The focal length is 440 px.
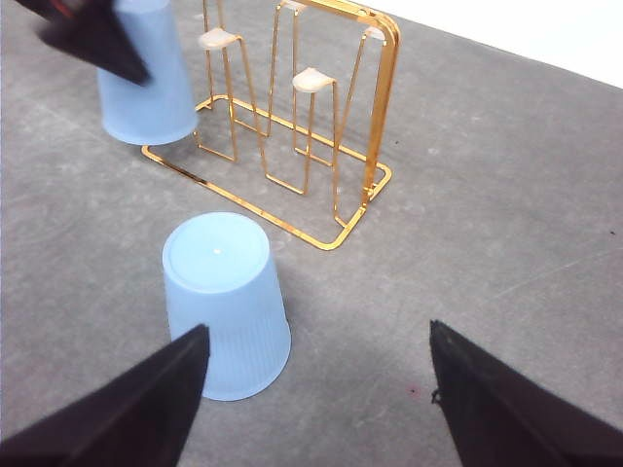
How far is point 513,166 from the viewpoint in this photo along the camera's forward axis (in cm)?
47.2

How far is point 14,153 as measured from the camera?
432 mm

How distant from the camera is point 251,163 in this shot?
1.467 feet

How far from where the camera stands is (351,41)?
629 millimetres

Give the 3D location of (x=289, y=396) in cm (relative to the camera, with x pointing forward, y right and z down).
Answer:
(29.7, -2.0, 11.1)

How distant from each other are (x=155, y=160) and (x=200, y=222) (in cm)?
22.2

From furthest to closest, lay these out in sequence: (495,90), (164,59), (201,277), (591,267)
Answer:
1. (495,90)
2. (591,267)
3. (164,59)
4. (201,277)

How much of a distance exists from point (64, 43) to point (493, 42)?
565 millimetres

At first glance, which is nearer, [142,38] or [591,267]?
[142,38]

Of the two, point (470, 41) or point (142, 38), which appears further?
point (470, 41)

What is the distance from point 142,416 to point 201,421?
0.725 ft

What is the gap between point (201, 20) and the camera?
0.638 meters

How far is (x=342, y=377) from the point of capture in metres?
0.309

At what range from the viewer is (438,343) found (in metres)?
0.115

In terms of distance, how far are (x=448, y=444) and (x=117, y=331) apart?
0.240m

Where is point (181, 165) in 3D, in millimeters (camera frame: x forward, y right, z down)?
(438, -137, -66)

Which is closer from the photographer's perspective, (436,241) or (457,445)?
(457,445)

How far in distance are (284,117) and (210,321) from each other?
0.320 meters

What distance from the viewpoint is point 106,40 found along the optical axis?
317mm

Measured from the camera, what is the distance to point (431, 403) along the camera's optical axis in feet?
0.989

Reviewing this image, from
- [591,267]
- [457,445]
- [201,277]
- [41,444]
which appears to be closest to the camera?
[41,444]

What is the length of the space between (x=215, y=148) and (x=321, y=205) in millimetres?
134

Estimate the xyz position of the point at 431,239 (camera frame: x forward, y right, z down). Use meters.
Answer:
(0.397, 0.101, 0.007)
